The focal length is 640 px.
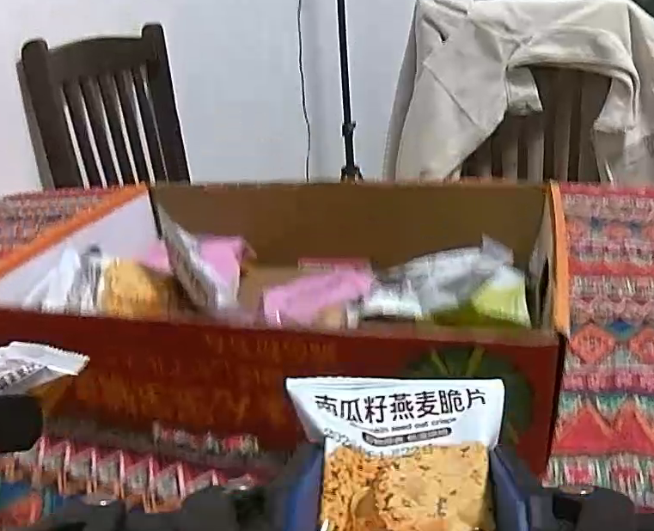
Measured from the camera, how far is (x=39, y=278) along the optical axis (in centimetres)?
39.7

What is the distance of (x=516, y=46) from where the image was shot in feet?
3.645

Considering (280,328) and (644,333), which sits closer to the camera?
(280,328)

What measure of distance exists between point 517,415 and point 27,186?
94.7 centimetres

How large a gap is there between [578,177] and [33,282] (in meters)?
1.035

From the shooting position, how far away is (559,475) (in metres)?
0.251

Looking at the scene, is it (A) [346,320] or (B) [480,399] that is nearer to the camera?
(B) [480,399]

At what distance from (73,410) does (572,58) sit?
3.463 ft

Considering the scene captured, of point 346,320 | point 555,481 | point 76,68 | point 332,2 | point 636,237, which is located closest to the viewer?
point 555,481

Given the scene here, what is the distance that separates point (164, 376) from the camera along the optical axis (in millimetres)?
287

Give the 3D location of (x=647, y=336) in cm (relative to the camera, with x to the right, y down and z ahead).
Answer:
(19.2, 4.1, 34.9)

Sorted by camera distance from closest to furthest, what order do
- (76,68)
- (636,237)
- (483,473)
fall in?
(483,473) → (636,237) → (76,68)

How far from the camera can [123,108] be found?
1166 mm

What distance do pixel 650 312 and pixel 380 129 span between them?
1611 millimetres

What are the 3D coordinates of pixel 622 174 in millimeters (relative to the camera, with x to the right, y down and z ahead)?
(550, -178, 1103)

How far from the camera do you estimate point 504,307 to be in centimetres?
30.3

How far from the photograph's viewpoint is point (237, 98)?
1.599m

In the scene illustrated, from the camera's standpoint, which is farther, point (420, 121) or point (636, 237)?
point (420, 121)

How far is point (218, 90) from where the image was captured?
151.9 centimetres

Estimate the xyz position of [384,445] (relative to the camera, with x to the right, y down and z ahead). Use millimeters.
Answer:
(12, 39, 136)

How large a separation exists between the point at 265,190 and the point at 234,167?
3.801 feet

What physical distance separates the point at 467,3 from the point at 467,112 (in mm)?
219

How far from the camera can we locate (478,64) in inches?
44.99
